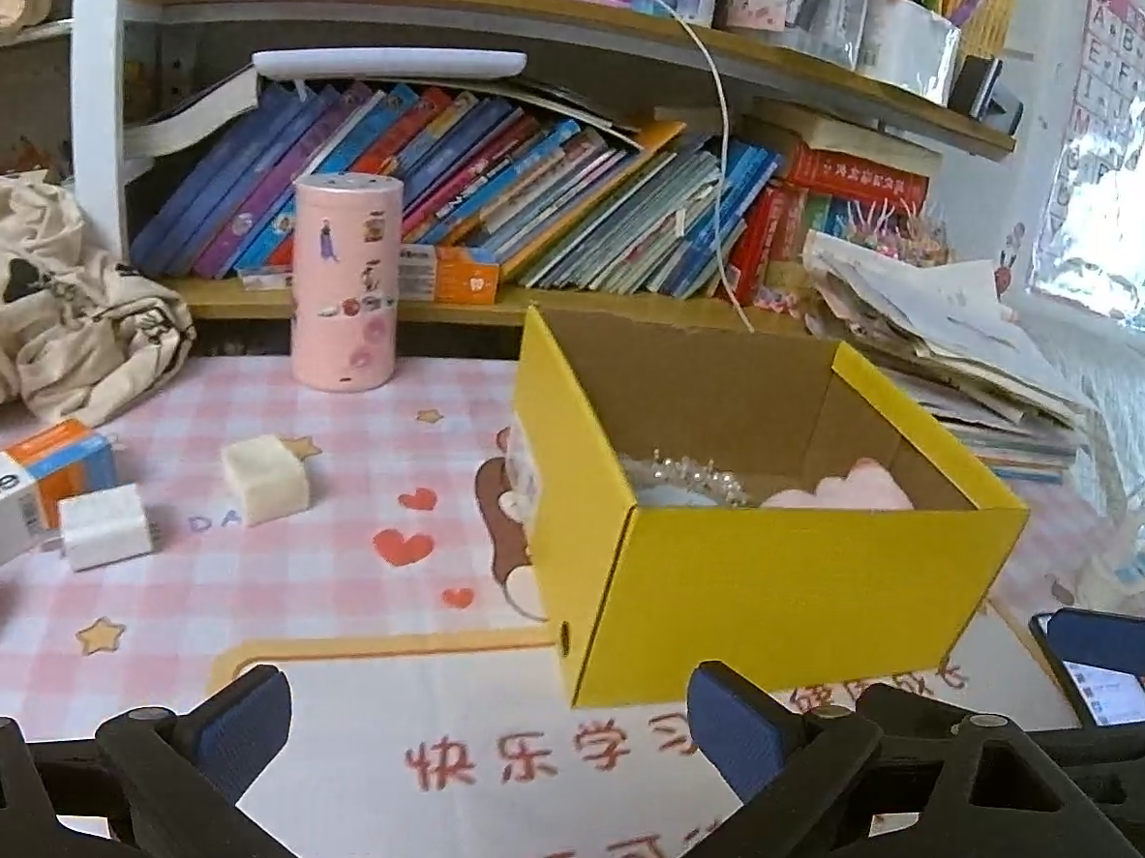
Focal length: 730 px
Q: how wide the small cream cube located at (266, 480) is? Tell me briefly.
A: Maybe 0.048 m.
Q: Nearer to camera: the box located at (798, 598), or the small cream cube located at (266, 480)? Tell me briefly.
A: Going with the box.
